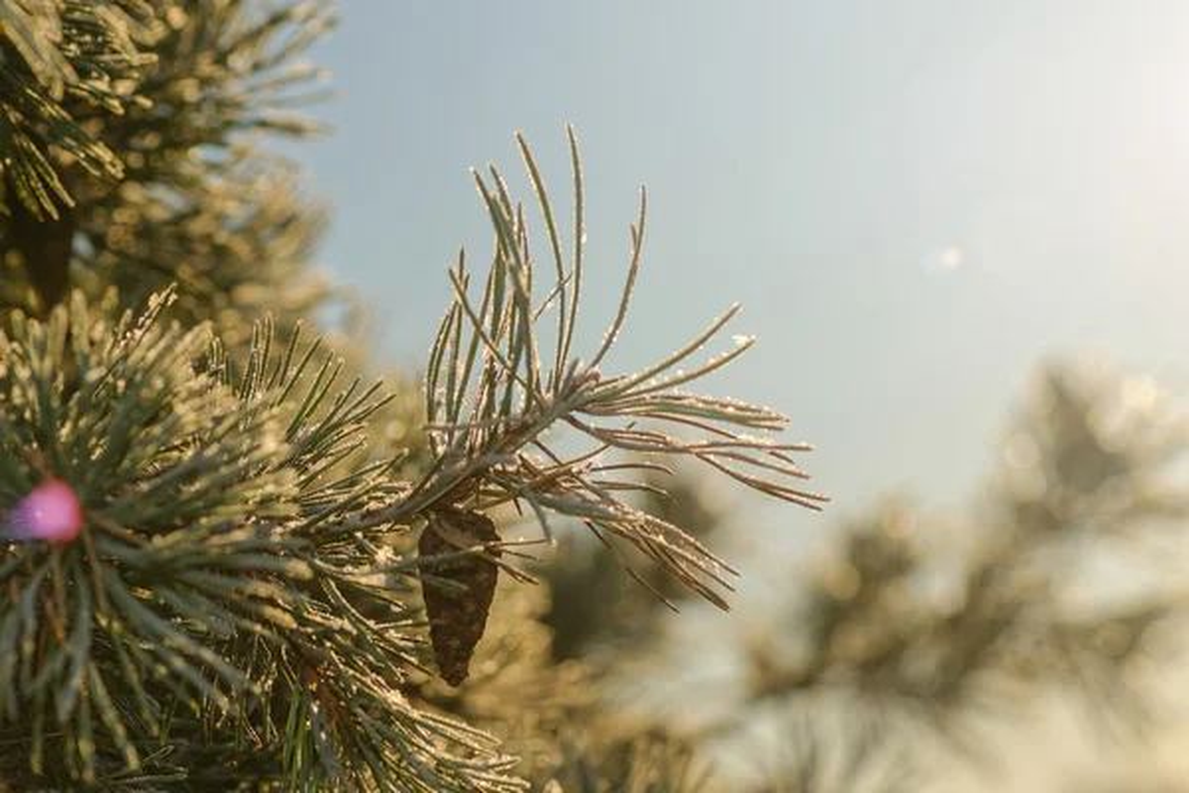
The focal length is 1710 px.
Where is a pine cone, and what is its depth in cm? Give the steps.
Location: (458, 605)
Edge pixels: (454, 684), (462, 512)
Size in the image = sqrt((462 - 454)^2 + (684 - 512)^2) = 172 px
Physical size ≈ 4.4 cm
Distance = focal length * physical size / size in the image = 1710 * 4.4 / 172 = 43.7 cm
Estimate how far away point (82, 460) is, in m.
0.390
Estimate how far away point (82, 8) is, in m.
0.477
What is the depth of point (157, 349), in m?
0.394
